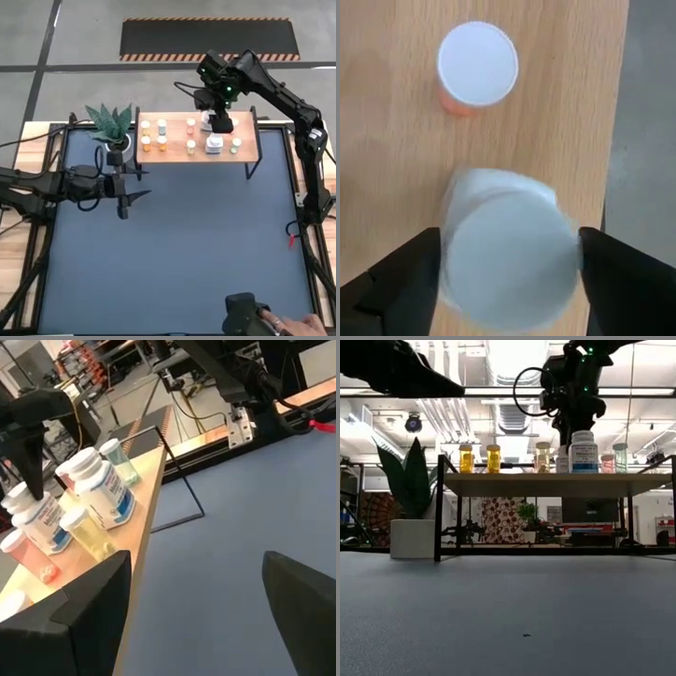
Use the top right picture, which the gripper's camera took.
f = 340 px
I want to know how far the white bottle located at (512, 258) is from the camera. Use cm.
9.4 centimeters

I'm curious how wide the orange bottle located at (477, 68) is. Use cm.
2.6 centimeters

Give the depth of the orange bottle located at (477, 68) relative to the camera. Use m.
0.108 meters

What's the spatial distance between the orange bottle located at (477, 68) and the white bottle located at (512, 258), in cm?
5.9 centimeters

